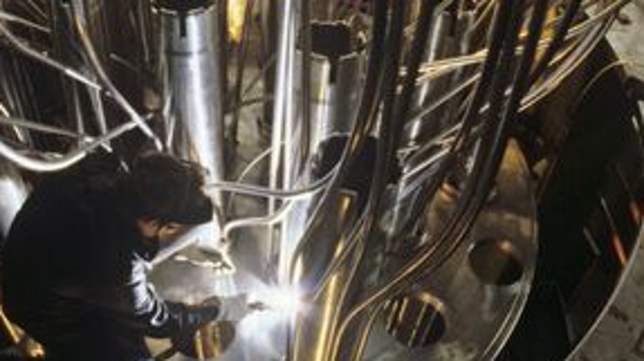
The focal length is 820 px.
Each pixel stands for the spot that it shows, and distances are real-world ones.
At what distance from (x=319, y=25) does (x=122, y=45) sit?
133 centimetres

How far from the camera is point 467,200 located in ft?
6.86

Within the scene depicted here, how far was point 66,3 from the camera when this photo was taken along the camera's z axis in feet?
7.38

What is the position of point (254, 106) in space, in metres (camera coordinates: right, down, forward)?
(-0.36, -0.40, 4.35)

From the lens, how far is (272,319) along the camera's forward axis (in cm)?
337

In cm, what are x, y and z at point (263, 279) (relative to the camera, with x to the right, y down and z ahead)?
(-25, 41, 347)

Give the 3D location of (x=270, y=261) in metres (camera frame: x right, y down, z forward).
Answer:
(-0.21, 0.33, 3.42)

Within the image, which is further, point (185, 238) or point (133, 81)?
point (133, 81)

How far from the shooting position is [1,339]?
12.2ft

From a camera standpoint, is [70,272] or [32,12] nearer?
[70,272]

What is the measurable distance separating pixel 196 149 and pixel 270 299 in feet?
2.24

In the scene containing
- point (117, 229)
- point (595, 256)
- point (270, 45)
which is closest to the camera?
point (117, 229)

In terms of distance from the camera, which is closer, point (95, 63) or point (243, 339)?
point (95, 63)

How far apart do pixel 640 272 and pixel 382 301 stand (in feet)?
4.14

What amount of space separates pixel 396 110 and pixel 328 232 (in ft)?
2.61

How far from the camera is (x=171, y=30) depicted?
8.70ft

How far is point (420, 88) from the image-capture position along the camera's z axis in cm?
333

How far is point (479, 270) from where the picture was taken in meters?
3.72

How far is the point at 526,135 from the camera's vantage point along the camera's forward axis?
5175 millimetres

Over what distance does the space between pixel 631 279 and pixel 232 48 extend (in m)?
2.41

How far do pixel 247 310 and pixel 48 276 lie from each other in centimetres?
101

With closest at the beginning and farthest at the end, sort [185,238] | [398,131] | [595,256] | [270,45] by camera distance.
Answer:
[398,131] < [185,238] < [270,45] < [595,256]

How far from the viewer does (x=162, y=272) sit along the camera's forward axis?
11.6ft
